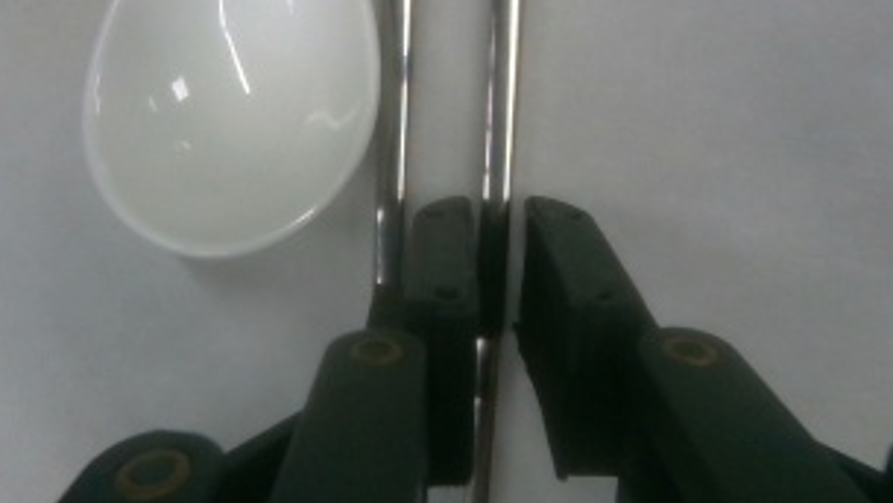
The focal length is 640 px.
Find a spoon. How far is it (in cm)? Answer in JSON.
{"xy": [232, 68], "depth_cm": 9.6}
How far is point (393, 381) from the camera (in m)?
0.06
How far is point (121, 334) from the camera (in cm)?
11.3
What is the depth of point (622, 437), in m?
0.07
